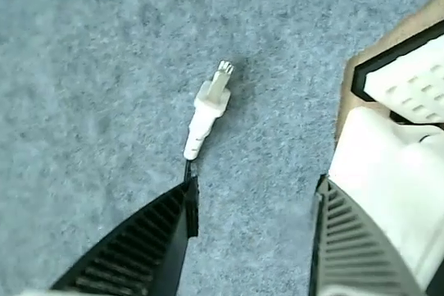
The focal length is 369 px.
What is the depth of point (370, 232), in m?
0.099
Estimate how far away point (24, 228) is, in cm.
21.6
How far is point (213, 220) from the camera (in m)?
0.220
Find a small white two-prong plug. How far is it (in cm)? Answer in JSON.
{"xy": [208, 108], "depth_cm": 16.8}
